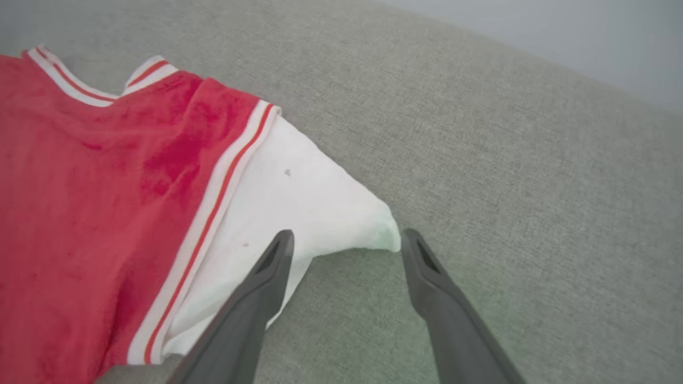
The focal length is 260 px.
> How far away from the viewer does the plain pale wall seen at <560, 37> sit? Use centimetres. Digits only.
31.3
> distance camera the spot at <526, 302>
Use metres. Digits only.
0.136
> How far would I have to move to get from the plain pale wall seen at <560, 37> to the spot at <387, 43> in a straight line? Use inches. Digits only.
10.6
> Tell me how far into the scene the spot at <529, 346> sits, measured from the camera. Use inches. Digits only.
5.1
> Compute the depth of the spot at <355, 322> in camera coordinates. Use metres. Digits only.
0.137
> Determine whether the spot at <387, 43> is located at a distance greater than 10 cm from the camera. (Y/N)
Y.
